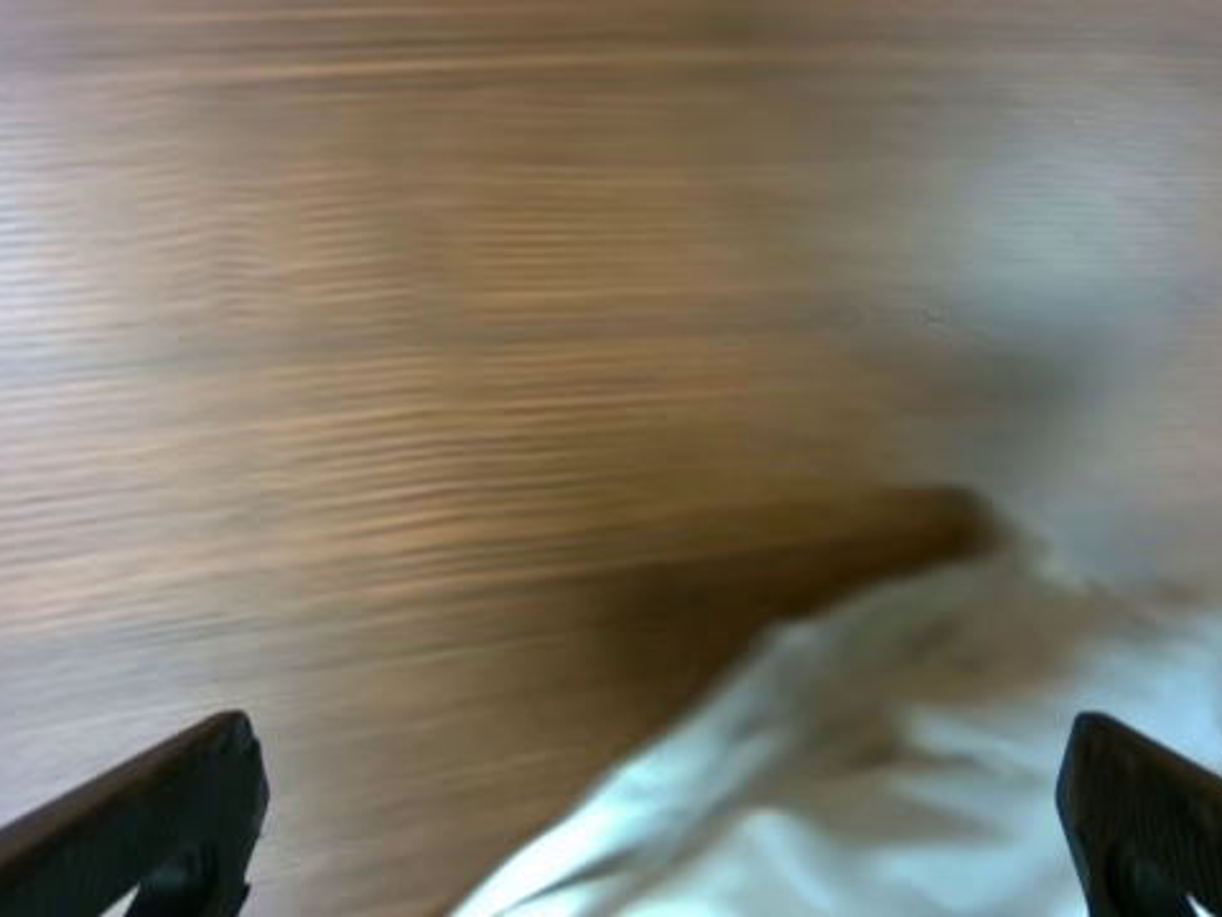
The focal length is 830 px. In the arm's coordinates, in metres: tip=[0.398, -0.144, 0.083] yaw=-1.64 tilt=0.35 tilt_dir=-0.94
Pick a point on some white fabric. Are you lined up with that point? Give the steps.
White fabric: at (838, 793)
Going straight down, the gripper lands at: (550, 516)
Error right in the picture ≈ 0.074 m
Error up in the picture ≈ -0.079 m
Picture right, in the arm's axes = (cos(yaw), sin(yaw)) = (cos(-1.64), sin(-1.64)) = (-0.069, -0.998)
Picture up, in the arm's axes = (-sin(yaw), cos(yaw)) = (0.998, -0.069)
Move = error right × picture right + error up × picture up = 0.074 × (-0.069, -0.998) + (-0.079) × (0.998, -0.069) = (-0.084, -0.068) m
New position = tip + move = (0.398, -0.144) + (-0.084, -0.068) = (0.314, -0.212) m
Length of the move = √((-0.084)² + (-0.068)²) = 0.108 m
Lined up (within 0.02 m)? 0.108 ≥ 0.02, so no
